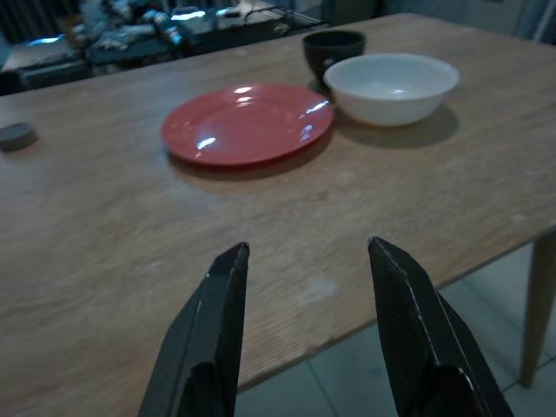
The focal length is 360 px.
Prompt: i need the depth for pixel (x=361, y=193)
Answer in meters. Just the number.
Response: 0.336

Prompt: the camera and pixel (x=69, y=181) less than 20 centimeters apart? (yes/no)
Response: no

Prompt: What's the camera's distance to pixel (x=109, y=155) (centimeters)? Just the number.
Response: 42.8

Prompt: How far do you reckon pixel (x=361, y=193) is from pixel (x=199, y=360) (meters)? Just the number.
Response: 0.289

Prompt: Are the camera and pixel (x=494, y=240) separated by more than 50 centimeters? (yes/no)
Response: no

